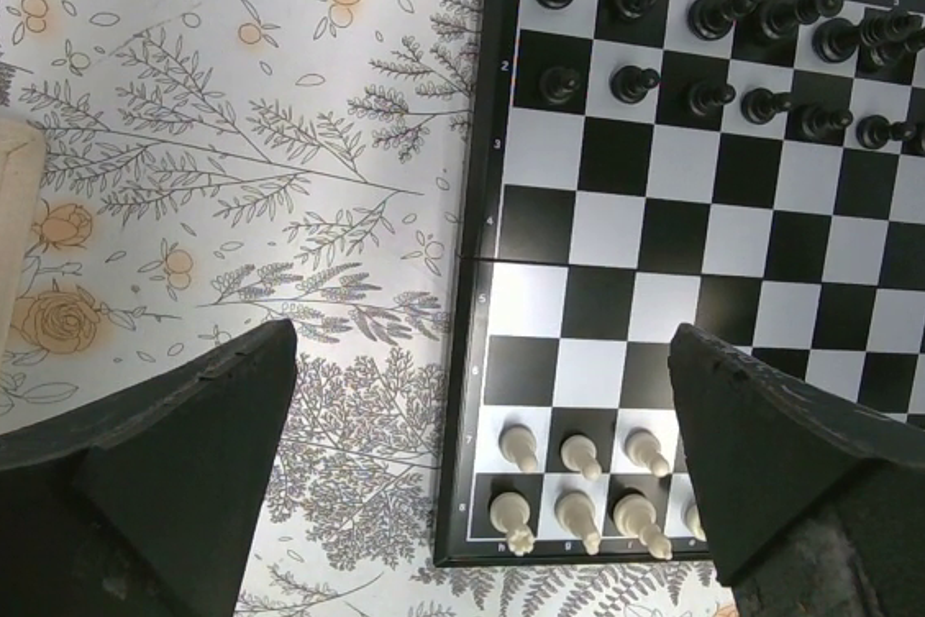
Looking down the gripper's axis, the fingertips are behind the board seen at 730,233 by 11 cm.
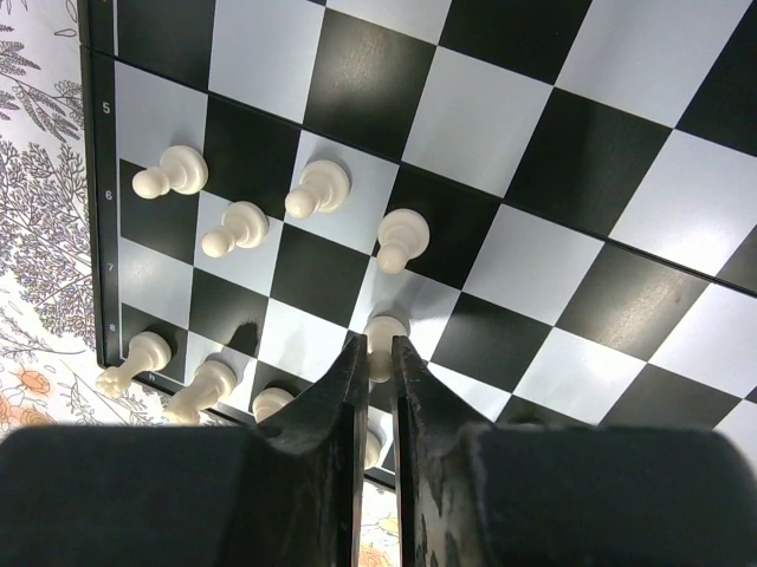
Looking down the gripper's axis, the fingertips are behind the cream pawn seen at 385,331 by 1 cm.
